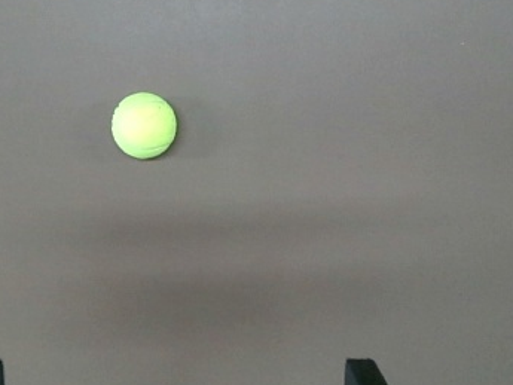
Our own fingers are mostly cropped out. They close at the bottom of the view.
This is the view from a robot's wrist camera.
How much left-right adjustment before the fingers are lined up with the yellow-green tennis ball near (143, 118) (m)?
Best guess: 0.059 m to the left.
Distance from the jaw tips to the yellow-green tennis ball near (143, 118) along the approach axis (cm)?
Around 41.5 cm to go.
